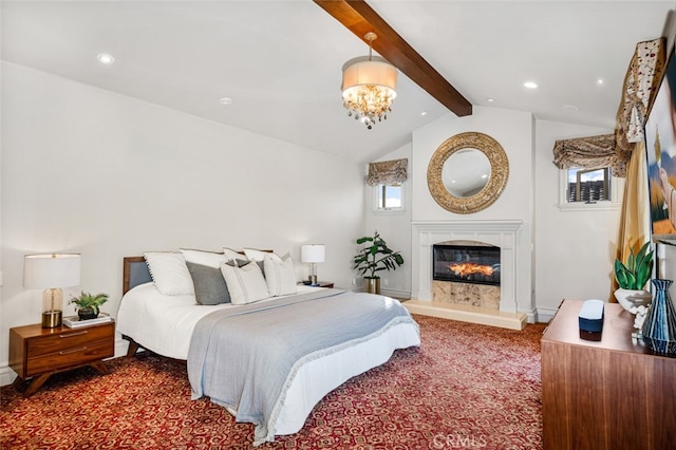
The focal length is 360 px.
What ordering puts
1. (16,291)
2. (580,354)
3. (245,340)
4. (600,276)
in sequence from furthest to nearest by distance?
(600,276) > (16,291) > (245,340) > (580,354)

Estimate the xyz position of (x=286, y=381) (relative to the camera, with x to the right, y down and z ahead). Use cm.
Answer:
(-33, 100, 229)

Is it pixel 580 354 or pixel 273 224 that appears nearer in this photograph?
pixel 580 354

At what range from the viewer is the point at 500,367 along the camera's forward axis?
11.3ft

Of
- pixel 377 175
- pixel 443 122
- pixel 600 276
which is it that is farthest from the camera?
pixel 377 175

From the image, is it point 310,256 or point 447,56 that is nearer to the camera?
point 447,56

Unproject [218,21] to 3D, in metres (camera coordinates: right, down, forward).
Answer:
(-0.95, -1.61, 2.83)

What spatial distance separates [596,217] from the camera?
15.7 feet

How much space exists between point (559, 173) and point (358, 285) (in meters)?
3.78

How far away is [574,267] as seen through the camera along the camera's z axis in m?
4.96

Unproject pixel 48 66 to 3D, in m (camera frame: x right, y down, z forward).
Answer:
(-2.52, -1.38, 3.11)

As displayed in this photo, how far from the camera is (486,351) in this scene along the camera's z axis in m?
3.88

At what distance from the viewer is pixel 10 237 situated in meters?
3.01

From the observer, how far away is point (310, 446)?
2.17 m

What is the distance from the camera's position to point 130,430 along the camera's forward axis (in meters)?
2.31

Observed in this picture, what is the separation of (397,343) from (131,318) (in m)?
2.61

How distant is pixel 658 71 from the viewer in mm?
2240

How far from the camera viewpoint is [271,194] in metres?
5.29

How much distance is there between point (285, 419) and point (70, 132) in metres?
3.22

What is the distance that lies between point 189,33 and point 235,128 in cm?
191

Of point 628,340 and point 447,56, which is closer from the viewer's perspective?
point 628,340

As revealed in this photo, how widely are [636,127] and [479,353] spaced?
2.49 meters

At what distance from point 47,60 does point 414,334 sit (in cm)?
423
